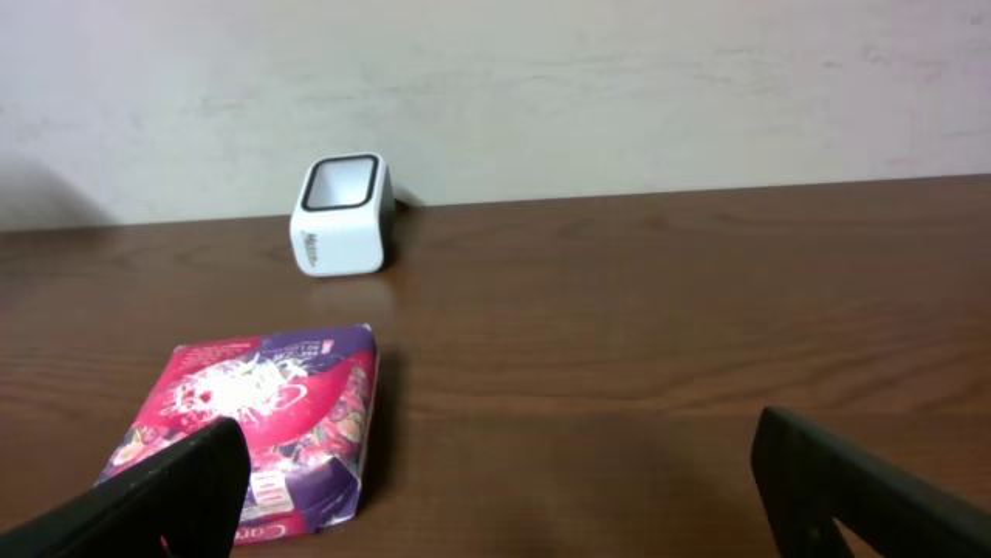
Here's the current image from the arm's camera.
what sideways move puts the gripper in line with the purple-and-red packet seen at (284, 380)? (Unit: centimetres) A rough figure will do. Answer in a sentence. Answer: To be in line with the purple-and-red packet seen at (284, 380), the fingertips should slide 12 cm left.
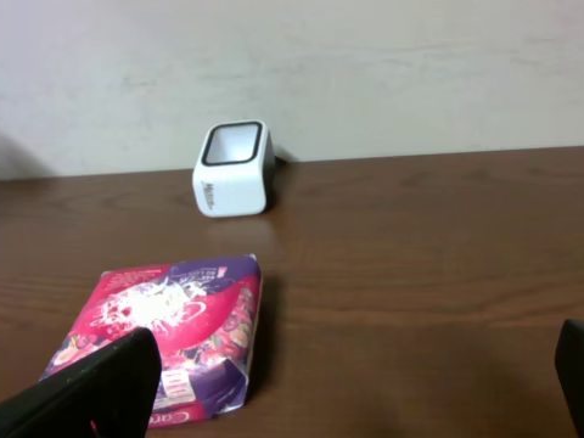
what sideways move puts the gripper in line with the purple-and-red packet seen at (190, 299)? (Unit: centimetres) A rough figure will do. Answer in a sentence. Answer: To be in line with the purple-and-red packet seen at (190, 299), the fingertips should slide 11 cm left.
